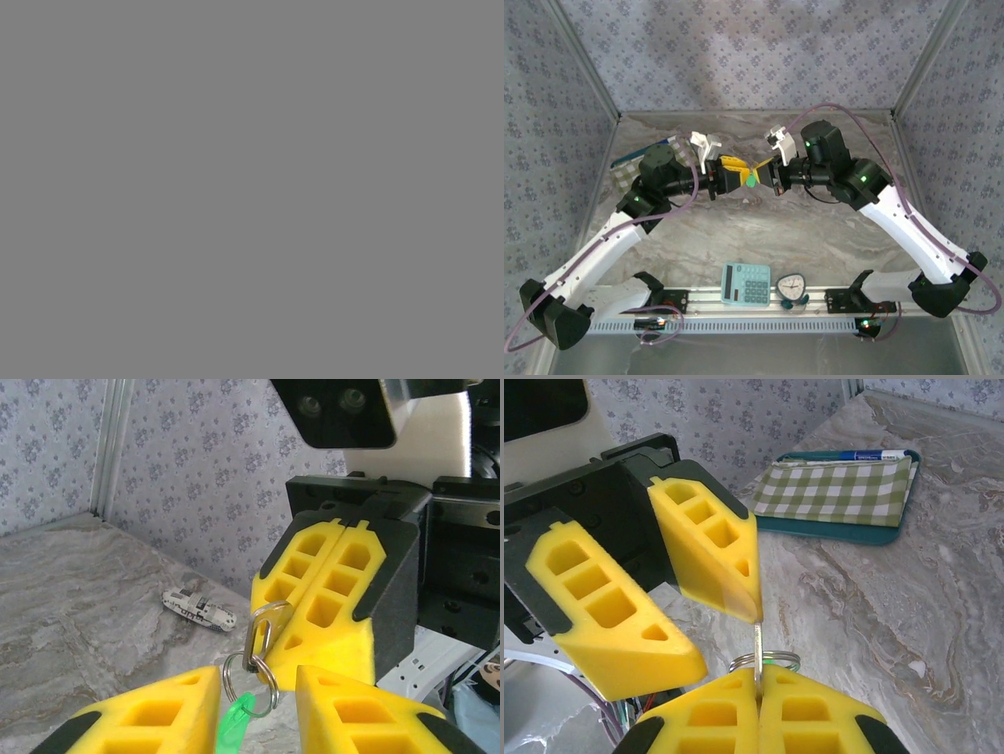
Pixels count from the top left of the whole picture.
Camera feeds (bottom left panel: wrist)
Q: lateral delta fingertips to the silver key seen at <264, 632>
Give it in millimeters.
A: right by 2
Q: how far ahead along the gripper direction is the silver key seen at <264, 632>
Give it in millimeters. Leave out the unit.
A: 17
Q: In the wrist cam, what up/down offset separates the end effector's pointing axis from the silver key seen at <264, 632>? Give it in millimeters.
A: up by 6
